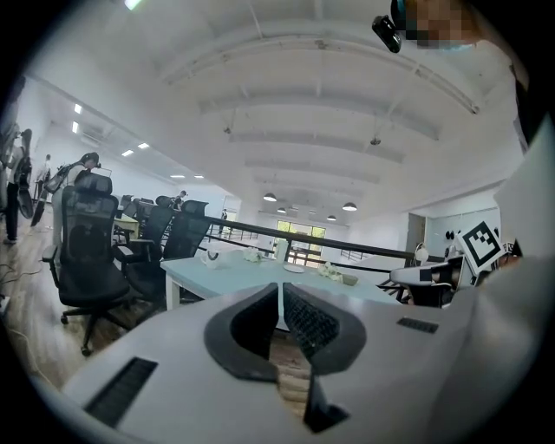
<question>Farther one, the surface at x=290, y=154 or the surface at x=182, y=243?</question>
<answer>The surface at x=290, y=154</answer>
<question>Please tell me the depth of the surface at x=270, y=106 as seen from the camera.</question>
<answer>2.34 m</answer>
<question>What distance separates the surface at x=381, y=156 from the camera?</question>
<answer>2.95 m</answer>
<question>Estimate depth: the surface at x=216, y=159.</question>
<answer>3.64 m</answer>
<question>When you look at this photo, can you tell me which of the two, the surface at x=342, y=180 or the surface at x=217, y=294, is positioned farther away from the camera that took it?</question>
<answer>The surface at x=342, y=180</answer>
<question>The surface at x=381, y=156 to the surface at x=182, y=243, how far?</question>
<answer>4.78 m</answer>
